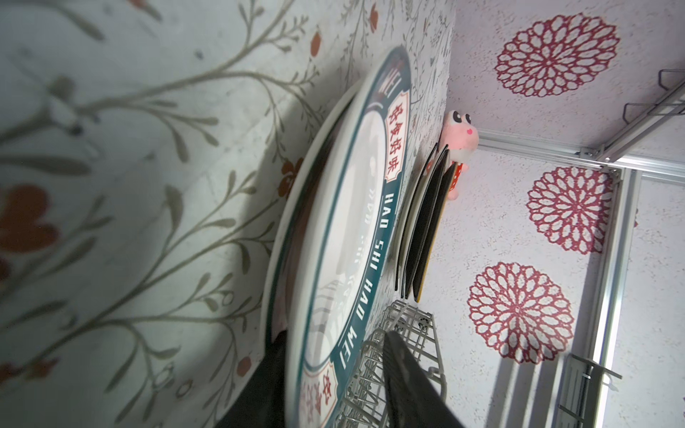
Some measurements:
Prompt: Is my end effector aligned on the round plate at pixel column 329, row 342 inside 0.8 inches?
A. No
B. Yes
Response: A.

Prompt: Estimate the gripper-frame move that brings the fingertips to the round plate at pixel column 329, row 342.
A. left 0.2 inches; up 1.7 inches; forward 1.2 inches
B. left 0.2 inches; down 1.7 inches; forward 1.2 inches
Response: B.

